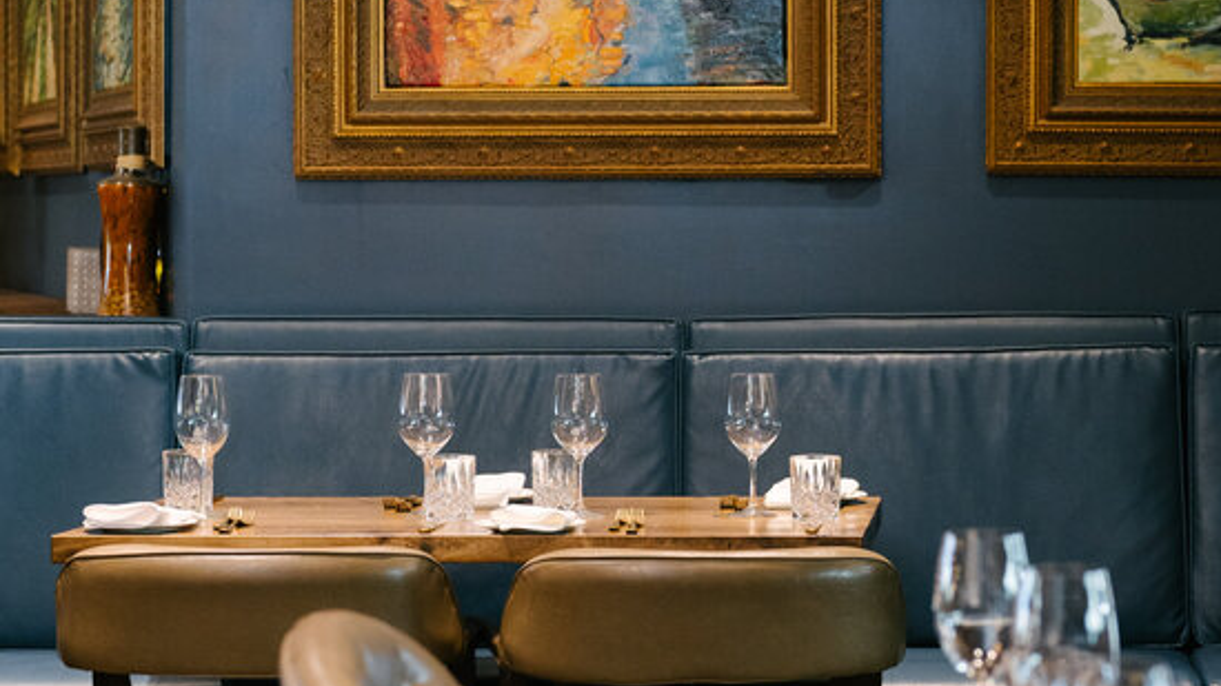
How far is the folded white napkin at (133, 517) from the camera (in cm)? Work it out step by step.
Edge pixels: (81, 517), (200, 515)
Physical span ≈ 19.7 cm
Apparent span = √((200 − 81)² + (517 − 515)²) = 119 px
Focal length ≈ 2580 px
Distance from the camera = focal length × physical span ÷ apparent span = 2580 × 19.7 ÷ 119 = 427.1 cm
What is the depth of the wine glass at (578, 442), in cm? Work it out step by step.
Edge pixels: (559, 374), (581, 511)
Physical span ≈ 23.5 cm
Apparent span = √((581 − 559)² + (511 − 374)²) = 139 px
Distance from the camera = focal length × physical span ÷ apparent span = 2580 × 23.5 ÷ 139 = 436.2 cm
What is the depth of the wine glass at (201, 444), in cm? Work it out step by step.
Edge pixels: (205, 373), (205, 515)
Physical span ≈ 23.6 cm
Apparent span = 515 − 373 = 142 px
Distance from the camera = focal length × physical span ÷ apparent span = 2580 × 23.6 ÷ 142 = 428.8 cm
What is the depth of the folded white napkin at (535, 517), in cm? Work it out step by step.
Edge pixels: (490, 518), (582, 520)
Physical span ≈ 14.9 cm
Apparent span = √((582 − 490)² + (520 − 518)²) = 92 px
Distance from the camera = focal length × physical span ÷ apparent span = 2580 × 14.9 ÷ 92 = 417.8 cm
